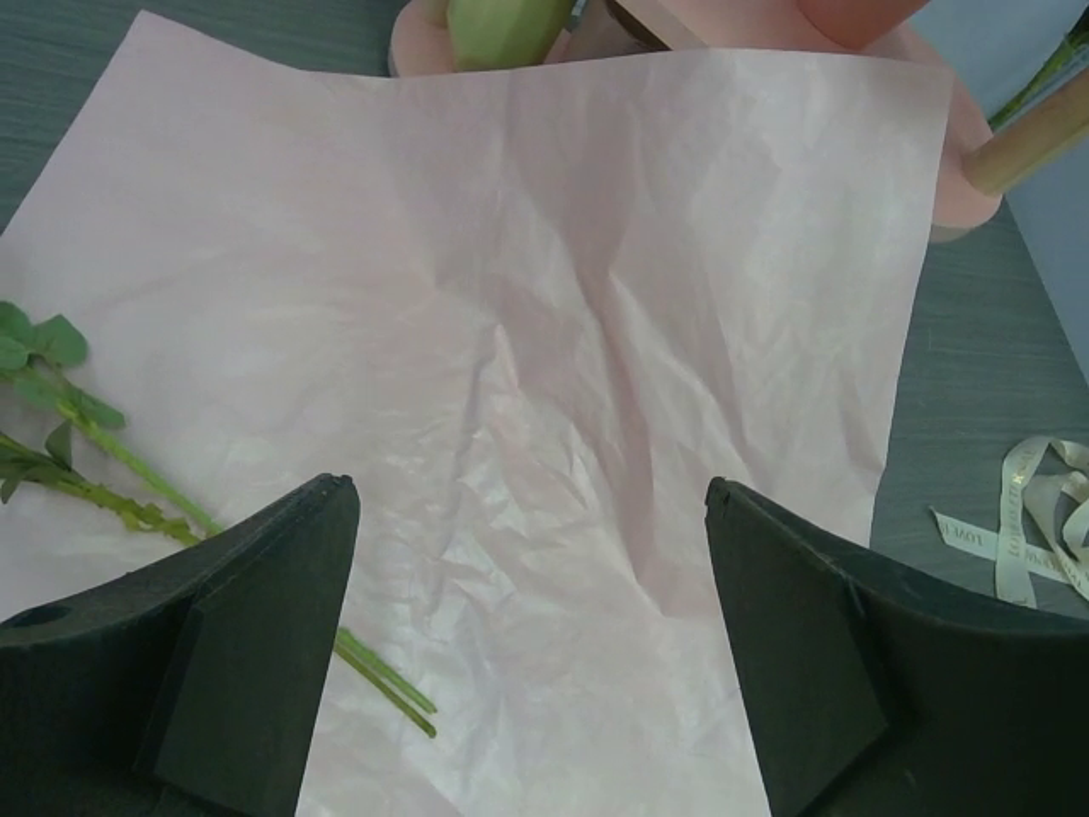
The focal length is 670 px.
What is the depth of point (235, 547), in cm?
10.0
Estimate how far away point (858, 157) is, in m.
0.341
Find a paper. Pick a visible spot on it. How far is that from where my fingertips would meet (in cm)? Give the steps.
Where the fingertips would meet: pixel (530, 493), depth ≈ 14.9 cm
Paper: pixel (535, 302), depth ≈ 43.0 cm
Ahead = object depth - fingertip depth = 43.0 - 14.9 = 28.1 cm
Right of the fingertips ≈ -0.3 cm
Down from the fingertips ≈ -8.9 cm
Total distance = sqrt(ahead^2 + right^2 + down^2) = sqrt(28.1^2 + (-0.3)^2 + (-8.9)^2) = 29.5 cm
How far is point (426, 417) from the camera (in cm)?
40.7
